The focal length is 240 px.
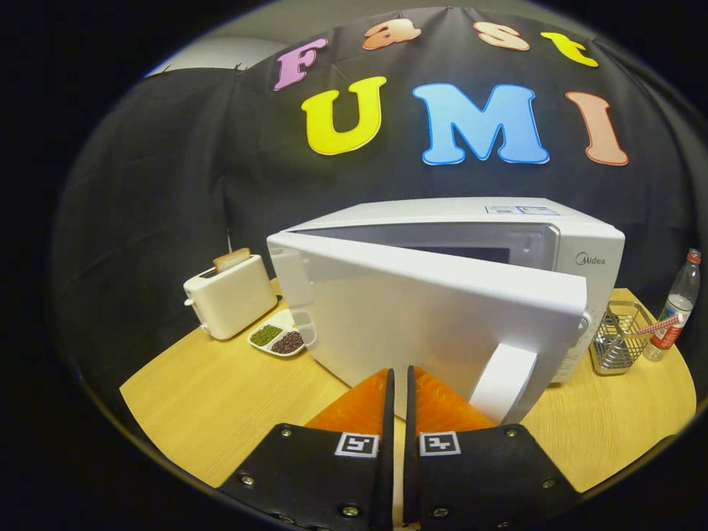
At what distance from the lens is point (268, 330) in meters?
0.50

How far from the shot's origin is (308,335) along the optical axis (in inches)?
12.44

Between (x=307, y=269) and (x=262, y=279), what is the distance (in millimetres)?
415

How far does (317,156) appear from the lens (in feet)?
2.33

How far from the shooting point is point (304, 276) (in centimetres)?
23.8

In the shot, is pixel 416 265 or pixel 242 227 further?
pixel 242 227

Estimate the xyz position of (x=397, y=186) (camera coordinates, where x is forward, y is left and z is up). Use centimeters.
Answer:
(64.5, -11.6, 25.9)

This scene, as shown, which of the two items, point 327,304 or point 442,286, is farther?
point 327,304

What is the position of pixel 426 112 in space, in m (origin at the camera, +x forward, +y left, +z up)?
(0.517, -0.169, 0.489)

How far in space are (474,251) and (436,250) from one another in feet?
0.11

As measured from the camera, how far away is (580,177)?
14.48 inches

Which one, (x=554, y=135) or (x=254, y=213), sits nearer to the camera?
(x=554, y=135)

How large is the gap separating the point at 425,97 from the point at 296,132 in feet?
1.45

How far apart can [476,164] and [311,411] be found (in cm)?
69.4

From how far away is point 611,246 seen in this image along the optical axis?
0.11 meters

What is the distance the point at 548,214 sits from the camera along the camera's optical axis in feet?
0.57

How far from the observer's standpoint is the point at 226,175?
0.85 m
